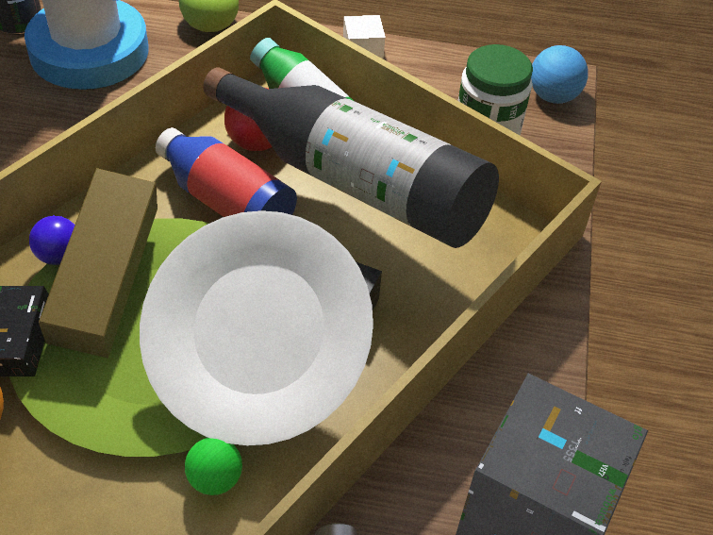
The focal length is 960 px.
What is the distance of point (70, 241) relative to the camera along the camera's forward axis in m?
0.789

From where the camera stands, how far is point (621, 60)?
2.466 metres

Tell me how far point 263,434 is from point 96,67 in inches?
18.88

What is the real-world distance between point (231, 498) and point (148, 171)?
362 mm

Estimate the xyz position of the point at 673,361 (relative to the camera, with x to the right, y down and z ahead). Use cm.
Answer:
(61.9, 18.4, 187.3)

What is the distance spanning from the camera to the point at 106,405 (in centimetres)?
77.0

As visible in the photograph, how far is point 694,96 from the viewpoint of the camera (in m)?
2.388

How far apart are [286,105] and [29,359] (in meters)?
0.302

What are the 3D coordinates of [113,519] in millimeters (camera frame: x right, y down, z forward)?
(-180, 187, 717)

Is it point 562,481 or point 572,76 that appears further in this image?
point 572,76

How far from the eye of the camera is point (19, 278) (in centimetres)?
85.5

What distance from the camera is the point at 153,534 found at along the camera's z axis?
71.1 centimetres

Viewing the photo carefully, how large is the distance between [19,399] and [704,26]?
7.521ft

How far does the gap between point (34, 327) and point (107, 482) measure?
0.139 m

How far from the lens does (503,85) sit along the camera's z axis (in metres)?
0.899

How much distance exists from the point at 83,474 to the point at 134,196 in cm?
23.2

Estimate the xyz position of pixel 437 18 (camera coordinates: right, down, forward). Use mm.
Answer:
(214, -659, 2543)

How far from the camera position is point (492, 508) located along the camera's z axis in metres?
0.549

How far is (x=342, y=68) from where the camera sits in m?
0.999
